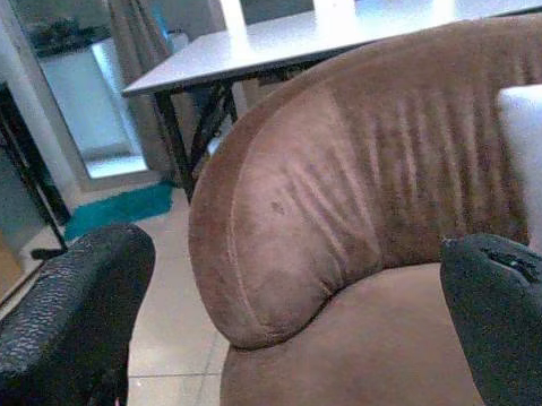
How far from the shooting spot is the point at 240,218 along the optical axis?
663 mm

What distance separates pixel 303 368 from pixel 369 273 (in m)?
0.238

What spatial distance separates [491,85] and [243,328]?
538mm

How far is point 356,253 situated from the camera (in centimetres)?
79.0

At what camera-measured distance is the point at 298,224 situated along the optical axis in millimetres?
714

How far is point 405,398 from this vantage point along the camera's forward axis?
1.847 feet

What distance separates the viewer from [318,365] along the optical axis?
648 mm

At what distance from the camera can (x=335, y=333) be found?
0.704 m

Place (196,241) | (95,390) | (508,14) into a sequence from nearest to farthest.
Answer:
(95,390) < (196,241) < (508,14)

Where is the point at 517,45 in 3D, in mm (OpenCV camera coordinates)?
(385, -245, 730)

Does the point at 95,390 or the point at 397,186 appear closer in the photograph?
the point at 95,390

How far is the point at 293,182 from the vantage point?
0.719m

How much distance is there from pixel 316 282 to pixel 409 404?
0.240m

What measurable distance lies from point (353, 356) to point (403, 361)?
6.8 cm

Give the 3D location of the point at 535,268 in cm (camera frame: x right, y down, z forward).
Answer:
(4.5, 1.1, 7.8)

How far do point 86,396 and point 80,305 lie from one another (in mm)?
14

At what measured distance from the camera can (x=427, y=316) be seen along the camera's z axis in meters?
0.688

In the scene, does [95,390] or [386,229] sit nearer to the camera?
[95,390]

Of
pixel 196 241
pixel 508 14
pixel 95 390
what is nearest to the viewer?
pixel 95 390

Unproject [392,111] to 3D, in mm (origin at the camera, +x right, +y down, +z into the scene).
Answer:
(199, -150, 764)

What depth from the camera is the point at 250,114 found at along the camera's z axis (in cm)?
78.0

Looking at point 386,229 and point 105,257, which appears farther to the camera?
point 386,229

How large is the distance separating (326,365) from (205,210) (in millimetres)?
281
